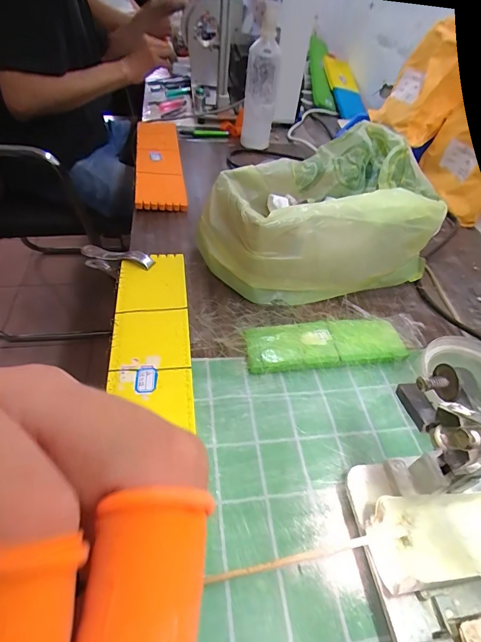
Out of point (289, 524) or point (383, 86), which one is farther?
point (383, 86)

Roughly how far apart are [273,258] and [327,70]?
1.002m

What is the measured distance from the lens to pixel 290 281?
0.433 meters

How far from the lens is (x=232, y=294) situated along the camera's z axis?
0.454 m

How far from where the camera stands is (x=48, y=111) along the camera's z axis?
2.554 ft

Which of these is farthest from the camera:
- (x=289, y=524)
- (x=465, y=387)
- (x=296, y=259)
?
(x=296, y=259)

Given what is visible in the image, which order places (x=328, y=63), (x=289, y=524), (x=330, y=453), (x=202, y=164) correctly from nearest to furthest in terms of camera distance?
(x=289, y=524), (x=330, y=453), (x=202, y=164), (x=328, y=63)

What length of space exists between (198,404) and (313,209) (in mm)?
245

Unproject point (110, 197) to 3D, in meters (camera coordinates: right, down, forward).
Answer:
(-0.341, -0.322, 0.924)

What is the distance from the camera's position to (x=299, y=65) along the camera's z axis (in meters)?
0.731

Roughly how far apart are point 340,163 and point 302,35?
0.383 m

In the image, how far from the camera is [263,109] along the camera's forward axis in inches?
28.10

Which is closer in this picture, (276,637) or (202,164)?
(276,637)

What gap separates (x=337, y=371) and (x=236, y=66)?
0.822m

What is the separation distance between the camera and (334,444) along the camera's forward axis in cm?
33.0

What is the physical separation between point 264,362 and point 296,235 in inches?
5.78

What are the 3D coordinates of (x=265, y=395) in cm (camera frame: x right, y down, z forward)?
(2.5, 7.5, 35.7)

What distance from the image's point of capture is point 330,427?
341 millimetres

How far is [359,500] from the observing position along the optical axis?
0.910 feet

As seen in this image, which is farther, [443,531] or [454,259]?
[454,259]

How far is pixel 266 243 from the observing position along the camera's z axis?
1.279ft

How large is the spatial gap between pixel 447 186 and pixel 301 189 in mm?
326

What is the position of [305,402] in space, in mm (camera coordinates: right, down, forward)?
(65, 82, 355)
